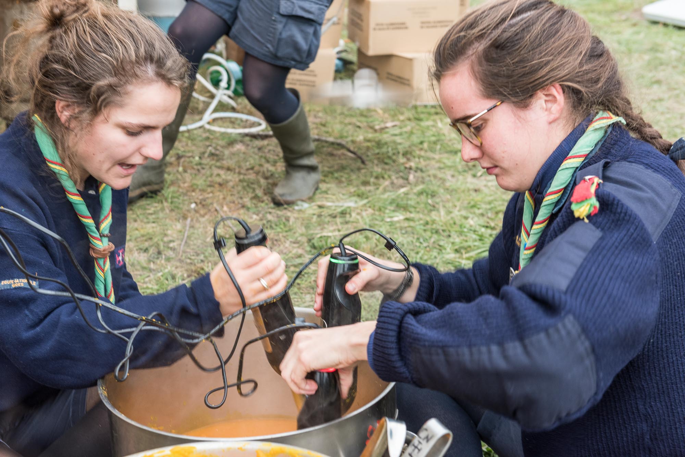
From the viewpoint of this photo, the ribbed sweater cuff at 388,344 is 4.8 feet away.
The ribbed sweater cuff at 388,344 lies at a distance from point 12,392 of about 2.1 feet.
The estimated depth of point 12,392 from the camera is 5.4 feet.
In camera coordinates, point 505,153 has a depth of 5.2 feet.
The camera depth at point 574,107 is 5.2 feet.
The distance between the lens and point 81,230 is 5.5 feet.
